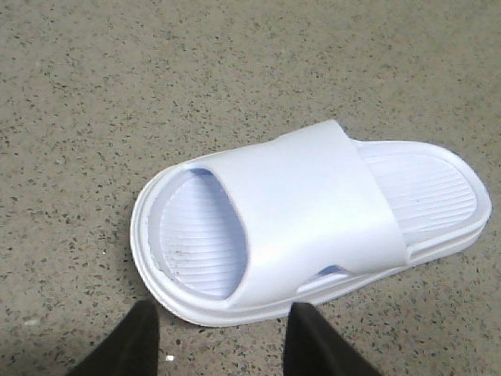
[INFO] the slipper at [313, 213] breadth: 9 cm
